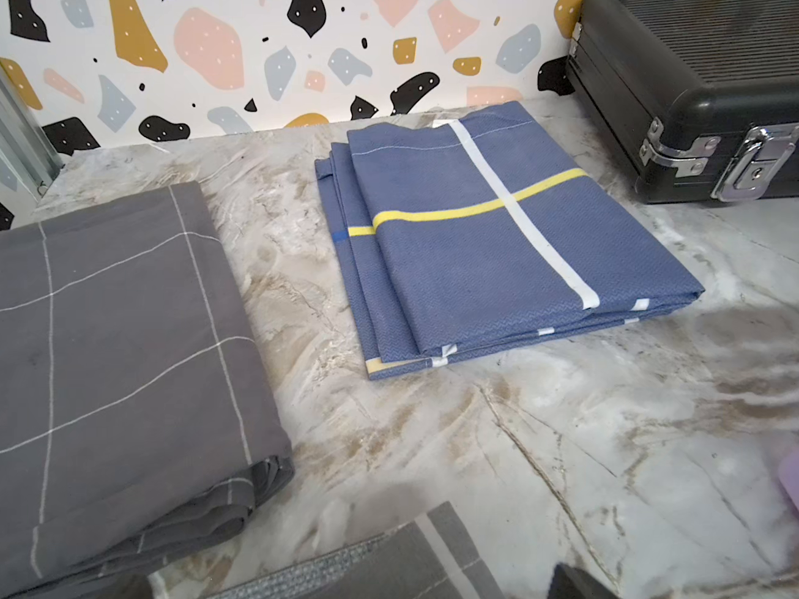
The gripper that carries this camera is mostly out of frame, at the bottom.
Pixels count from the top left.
Query: What's the left/right, up/down, in/out move that gets the jaws onto the blue cloth at (459, 289) (millimetres)? Answer in JSON. Count left and down and forward as positive.
Result: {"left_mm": -57, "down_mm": -16, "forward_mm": 149}
Query: How far across, left or right, is the grey cloth at (80, 444) from the jaws (millimetres)? Answer in JSON. Count left as positive.
Result: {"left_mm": 119}
Query: After a 200 mm push forward along its pointing axis, is the end effector still shy of the grey cloth at (80, 444)? Answer in JSON.
Result: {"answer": false}
